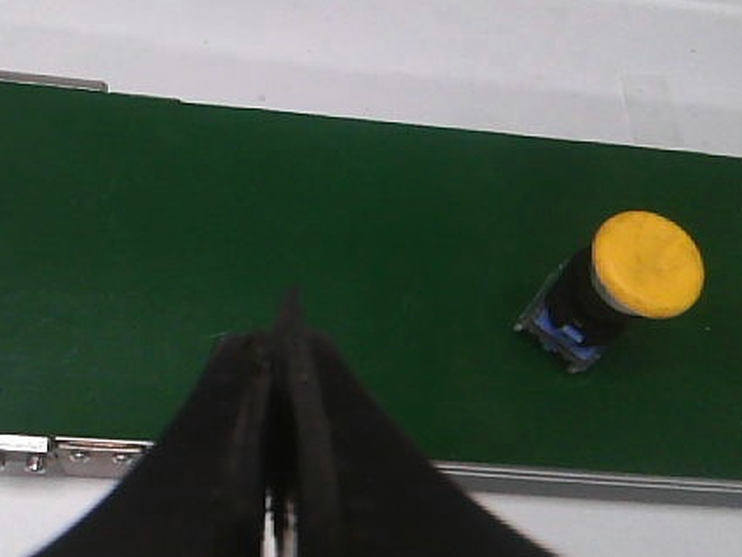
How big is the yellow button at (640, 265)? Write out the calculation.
Real size ≈ 3.6 cm
Edges: (594, 265), (702, 265)
Size in the image = 702 - 594 = 108 px
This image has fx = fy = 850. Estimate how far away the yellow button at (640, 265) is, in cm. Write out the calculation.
Depth = focal length · real size / size in the image = 850 · 3.6 / 108 = 28.3 cm
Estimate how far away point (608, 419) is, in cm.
34.3
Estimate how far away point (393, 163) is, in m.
0.38
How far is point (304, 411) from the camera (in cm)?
9.3
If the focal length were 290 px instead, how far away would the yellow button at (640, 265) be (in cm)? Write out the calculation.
Depth = focal length · real size / size in the image = 290 · 3.6 / 108 = 9.7 cm
